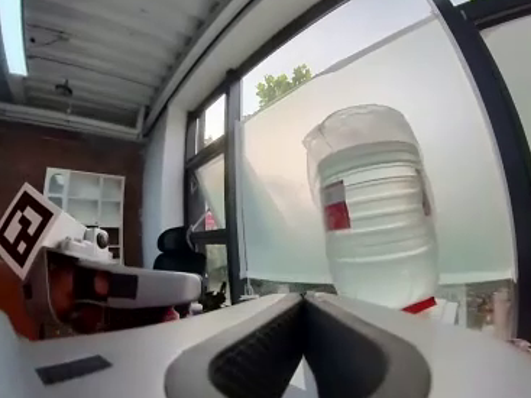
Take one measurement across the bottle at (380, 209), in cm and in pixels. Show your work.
Real span ~ 22.1 cm
Edges: (323, 222), (428, 199)
Span in the image = sqrt((428 - 323)**2 + (222 - 199)**2) = 107 px
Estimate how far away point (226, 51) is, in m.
1.646
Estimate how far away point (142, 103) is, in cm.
256.2
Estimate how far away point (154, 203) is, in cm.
226.9
